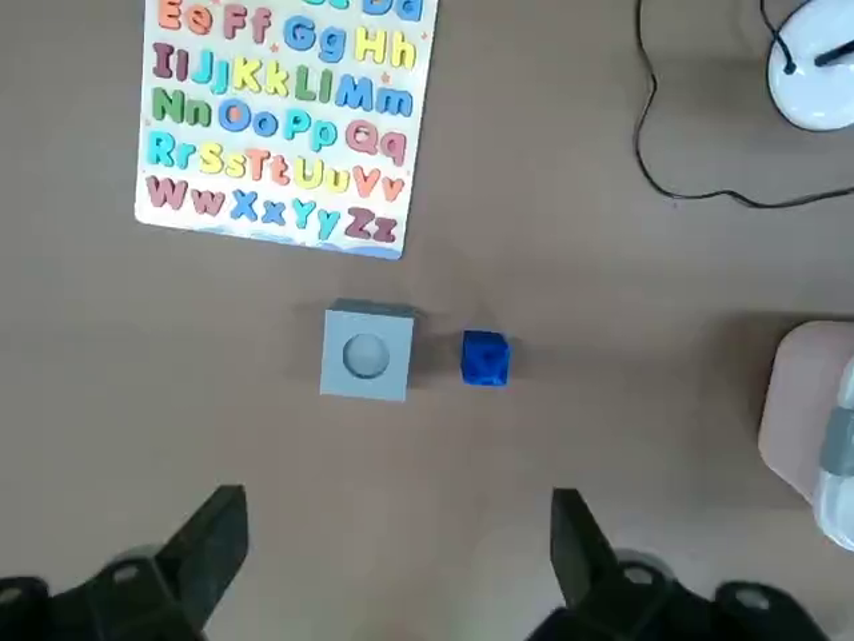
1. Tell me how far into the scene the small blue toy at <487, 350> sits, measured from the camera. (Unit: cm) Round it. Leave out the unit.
55
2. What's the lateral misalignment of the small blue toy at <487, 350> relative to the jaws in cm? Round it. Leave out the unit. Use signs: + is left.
-6
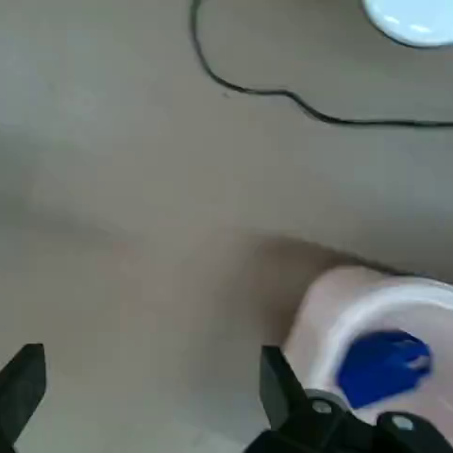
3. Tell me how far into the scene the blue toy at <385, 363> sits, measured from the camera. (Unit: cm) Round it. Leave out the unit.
38
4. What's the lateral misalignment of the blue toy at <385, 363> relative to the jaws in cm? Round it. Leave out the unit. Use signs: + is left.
-23
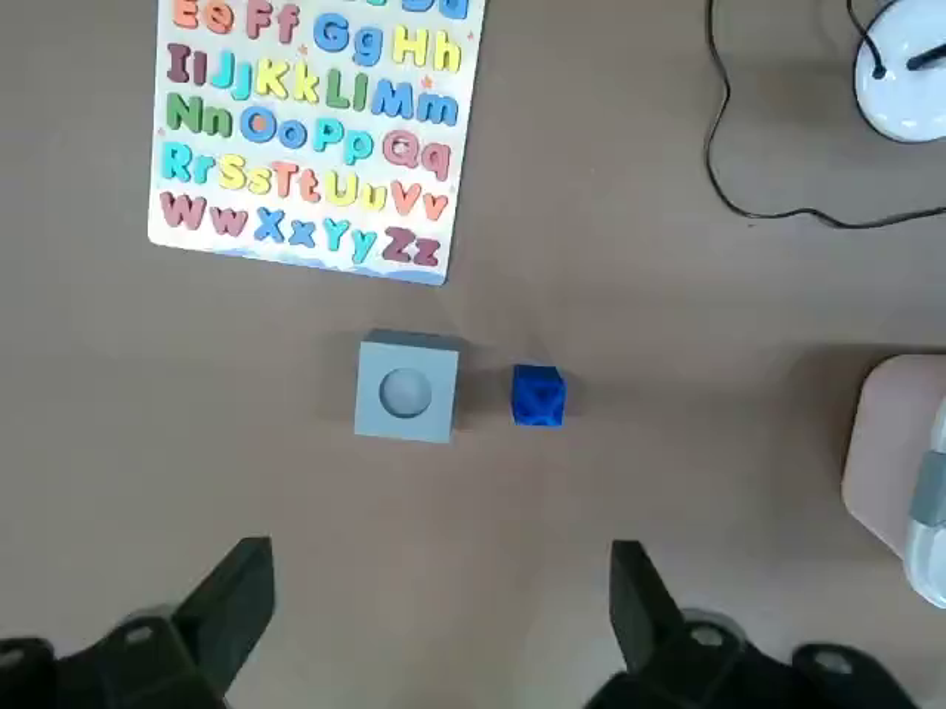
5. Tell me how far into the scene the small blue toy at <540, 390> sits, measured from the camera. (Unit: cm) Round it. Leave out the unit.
54
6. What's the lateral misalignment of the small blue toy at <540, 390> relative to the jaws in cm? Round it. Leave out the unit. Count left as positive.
-6
